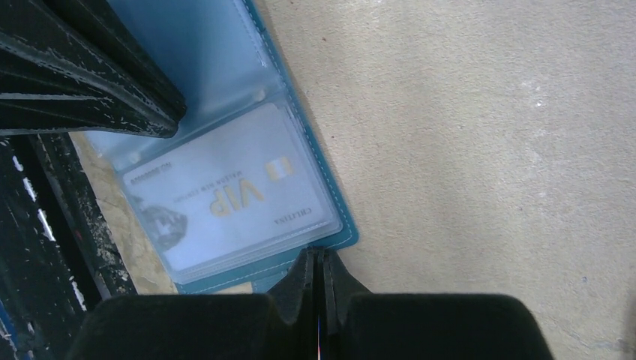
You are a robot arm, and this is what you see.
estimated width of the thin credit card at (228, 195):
58 mm
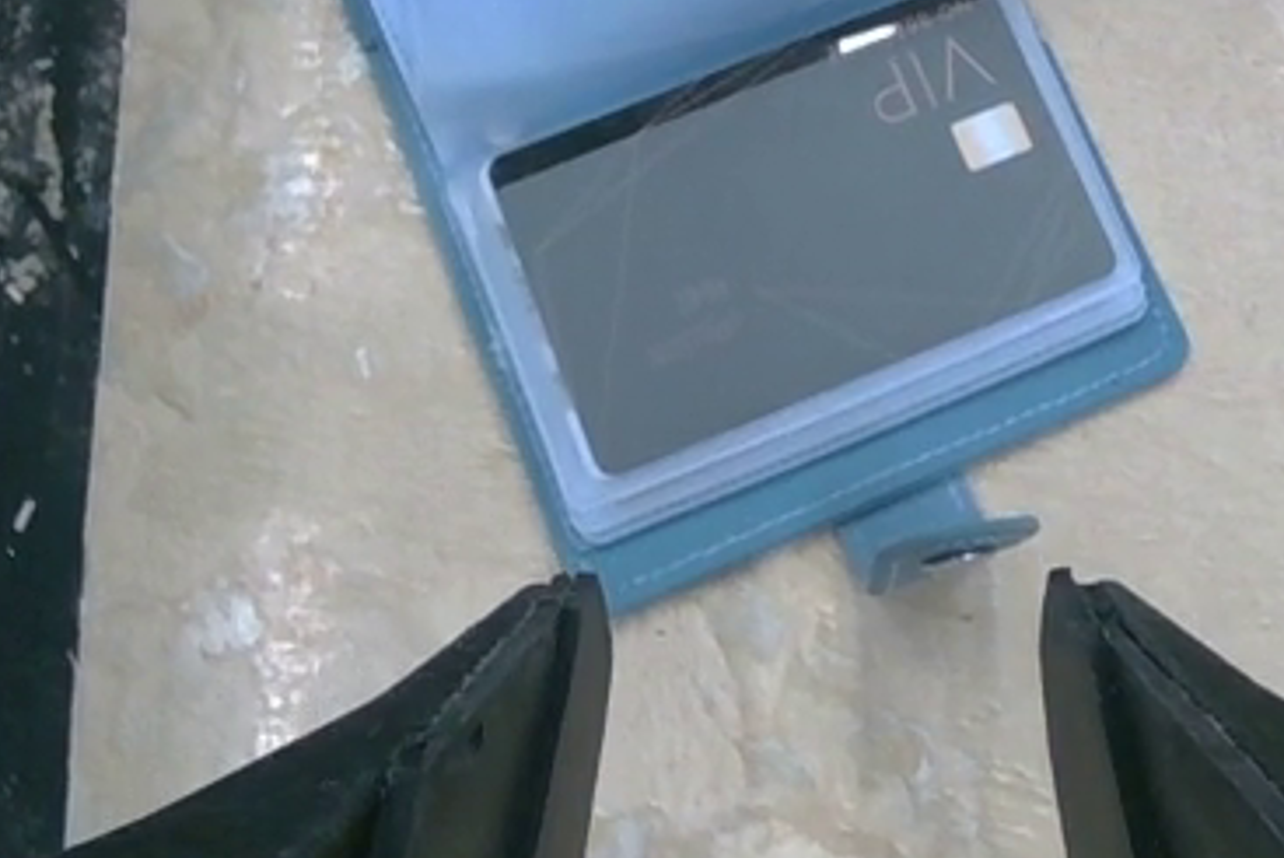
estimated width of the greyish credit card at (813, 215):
54 mm
